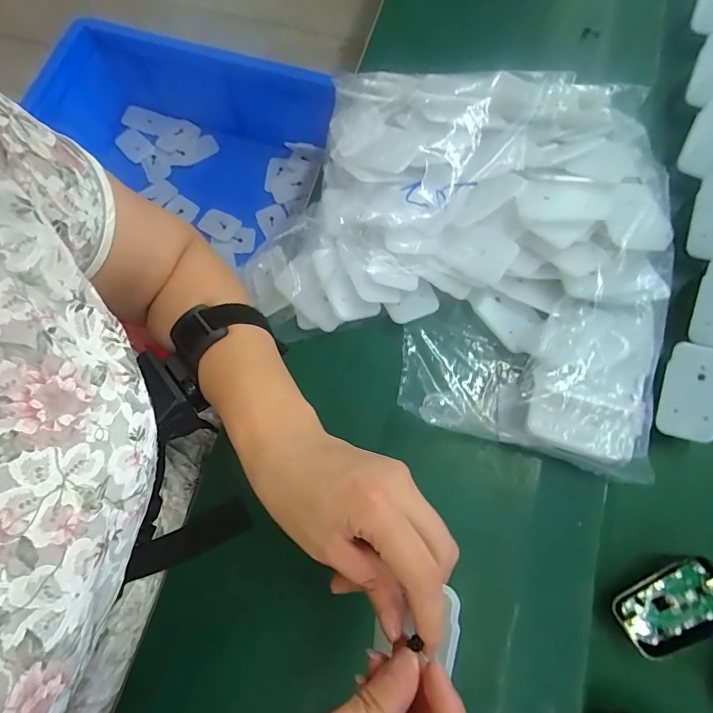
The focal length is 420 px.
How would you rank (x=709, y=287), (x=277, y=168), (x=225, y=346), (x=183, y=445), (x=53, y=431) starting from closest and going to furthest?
(x=53, y=431) → (x=225, y=346) → (x=709, y=287) → (x=183, y=445) → (x=277, y=168)

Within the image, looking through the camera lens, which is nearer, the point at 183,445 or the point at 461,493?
the point at 461,493

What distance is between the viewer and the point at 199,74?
62.2 centimetres

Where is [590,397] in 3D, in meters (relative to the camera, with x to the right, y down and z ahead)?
(0.160, 0.028, 0.287)

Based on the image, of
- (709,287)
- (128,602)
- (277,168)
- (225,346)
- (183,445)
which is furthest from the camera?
(277,168)

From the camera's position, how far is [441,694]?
0.176 metres

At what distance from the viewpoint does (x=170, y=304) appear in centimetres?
30.2

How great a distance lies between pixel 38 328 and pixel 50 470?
5.8 centimetres

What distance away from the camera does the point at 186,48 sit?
593mm

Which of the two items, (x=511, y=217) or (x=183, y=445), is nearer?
(x=511, y=217)

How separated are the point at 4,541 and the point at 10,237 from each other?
0.122m

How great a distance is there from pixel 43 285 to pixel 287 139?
1.919ft

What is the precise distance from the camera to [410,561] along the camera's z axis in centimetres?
18.2

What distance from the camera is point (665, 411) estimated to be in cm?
30.9

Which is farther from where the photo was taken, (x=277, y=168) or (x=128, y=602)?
(x=277, y=168)

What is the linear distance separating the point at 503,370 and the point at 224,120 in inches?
24.10

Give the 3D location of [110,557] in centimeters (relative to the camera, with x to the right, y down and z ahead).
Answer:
(-12.0, 9.8, 20.4)

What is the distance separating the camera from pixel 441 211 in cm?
31.7

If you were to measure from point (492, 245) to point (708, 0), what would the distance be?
0.359 meters

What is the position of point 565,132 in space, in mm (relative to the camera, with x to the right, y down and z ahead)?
(179, -191, 358)

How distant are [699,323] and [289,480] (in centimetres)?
32.7

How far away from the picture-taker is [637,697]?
0.930ft

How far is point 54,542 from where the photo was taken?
17.5cm
